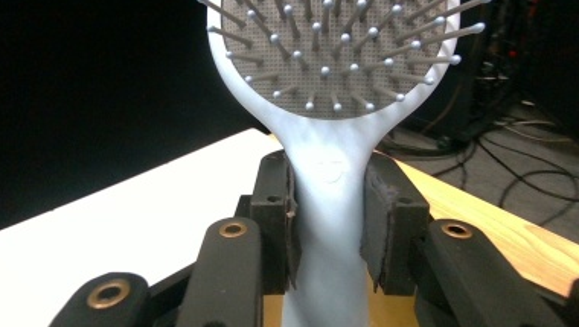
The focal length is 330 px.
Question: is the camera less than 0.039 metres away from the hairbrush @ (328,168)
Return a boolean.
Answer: False

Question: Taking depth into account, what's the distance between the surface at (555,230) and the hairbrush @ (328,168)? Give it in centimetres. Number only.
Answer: 128

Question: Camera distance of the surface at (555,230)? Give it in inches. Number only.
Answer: 41

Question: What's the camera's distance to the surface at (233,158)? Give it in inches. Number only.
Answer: 16

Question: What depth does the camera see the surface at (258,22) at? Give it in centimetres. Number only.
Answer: 8

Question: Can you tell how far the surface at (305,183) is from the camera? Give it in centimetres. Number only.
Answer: 9

